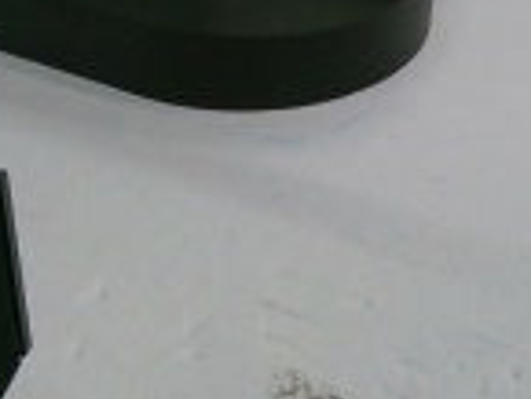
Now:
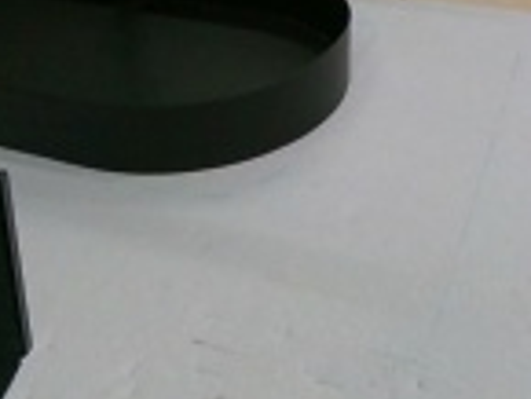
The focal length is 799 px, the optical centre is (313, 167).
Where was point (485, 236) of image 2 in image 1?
out of view
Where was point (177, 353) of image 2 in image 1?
[244, 314]
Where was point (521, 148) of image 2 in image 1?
out of view
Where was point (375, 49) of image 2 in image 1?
out of view
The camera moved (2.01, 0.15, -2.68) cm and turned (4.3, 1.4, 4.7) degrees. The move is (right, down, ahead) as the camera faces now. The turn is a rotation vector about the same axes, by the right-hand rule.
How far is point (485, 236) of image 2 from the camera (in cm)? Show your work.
Same point in image 1: out of view, so can't triangulate
Estimated depth ≈ 26.8 cm
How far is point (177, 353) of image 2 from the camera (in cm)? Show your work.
Same point in image 1: (244, 314)
Lens distortion: small
Without the rotation = (244, 314) rotated by (-4.3, -1.4, -4.7) degrees = (238, 383)
Shift in x = 238 − 177 = 61 px
Pixels from centre = 238 − 313 = -75 px
Depth = (focal length × move right − pixels from centre × move ahead) / shift = (799 × 2.01 − (-75) × (-2.68)) / 61 = (1605.99 − 201) / 61 = 1404.99 / 61 = 23.0 cm
